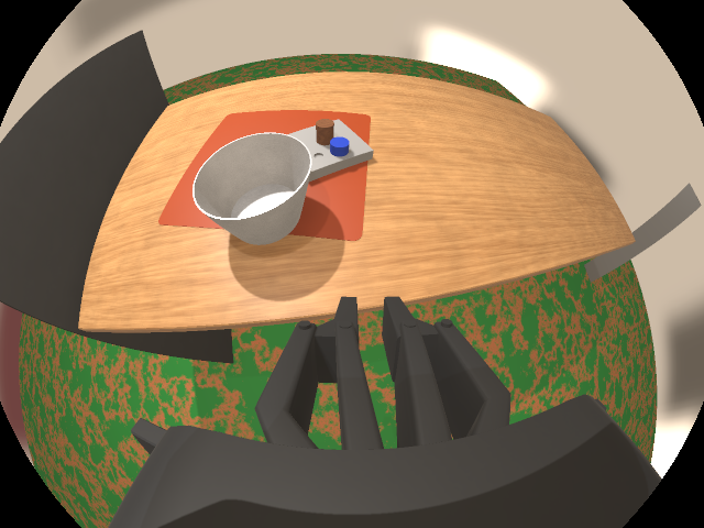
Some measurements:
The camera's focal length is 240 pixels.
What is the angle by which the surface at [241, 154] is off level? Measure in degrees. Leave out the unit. 78
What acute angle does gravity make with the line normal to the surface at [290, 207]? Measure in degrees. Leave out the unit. 78
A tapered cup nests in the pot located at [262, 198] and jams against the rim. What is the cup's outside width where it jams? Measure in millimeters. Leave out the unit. 165
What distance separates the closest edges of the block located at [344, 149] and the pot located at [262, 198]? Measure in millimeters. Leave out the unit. 27
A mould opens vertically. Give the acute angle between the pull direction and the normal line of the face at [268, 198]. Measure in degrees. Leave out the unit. 0
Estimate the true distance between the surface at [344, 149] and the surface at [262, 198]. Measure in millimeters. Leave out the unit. 170
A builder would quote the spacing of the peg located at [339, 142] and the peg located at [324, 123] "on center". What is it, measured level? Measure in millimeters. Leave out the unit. 46
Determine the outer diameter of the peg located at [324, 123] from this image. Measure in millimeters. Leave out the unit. 35
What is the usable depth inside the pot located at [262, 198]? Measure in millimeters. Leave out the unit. 95
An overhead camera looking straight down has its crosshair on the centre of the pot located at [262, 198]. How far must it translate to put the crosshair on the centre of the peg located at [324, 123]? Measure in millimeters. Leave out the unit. 192
